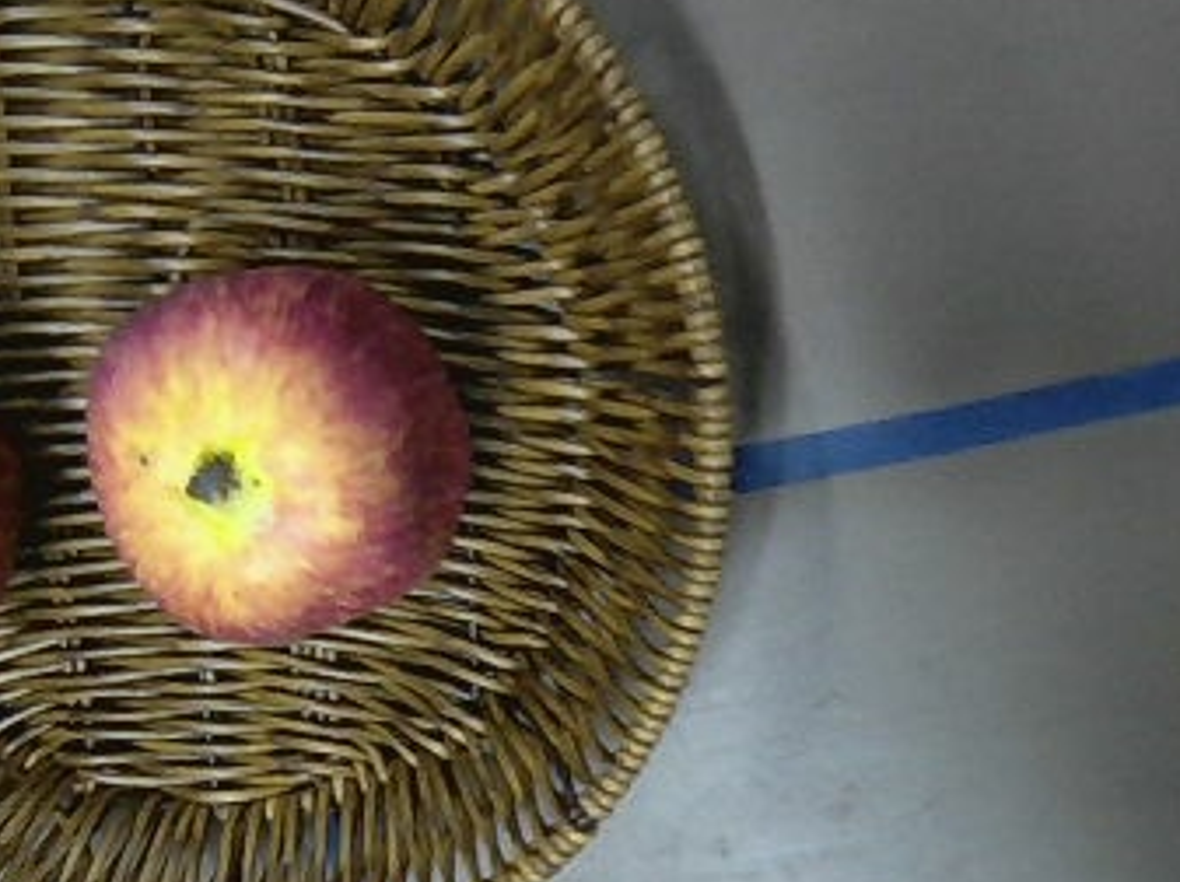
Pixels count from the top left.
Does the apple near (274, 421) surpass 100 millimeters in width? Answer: No
